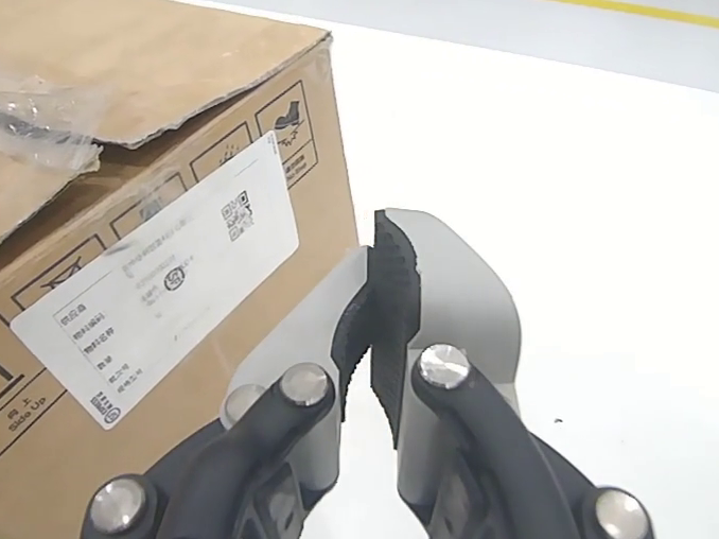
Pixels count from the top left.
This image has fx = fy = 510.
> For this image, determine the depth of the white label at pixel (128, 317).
204 mm
